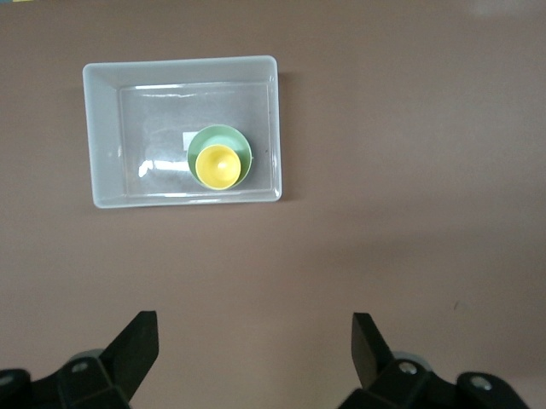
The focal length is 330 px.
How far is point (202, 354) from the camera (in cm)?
68.6
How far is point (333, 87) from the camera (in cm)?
64.6
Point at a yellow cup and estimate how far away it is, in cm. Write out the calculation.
Pixel: (218, 162)
Opposite edges: (195, 167), (241, 167)
Apparent span = 241 - 195 = 46 px
Physical span ≈ 7.7 cm
Depth = focal length · physical span / apparent span = 330 · 7.7 / 46 = 55.2 cm
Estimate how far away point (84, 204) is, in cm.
65.7
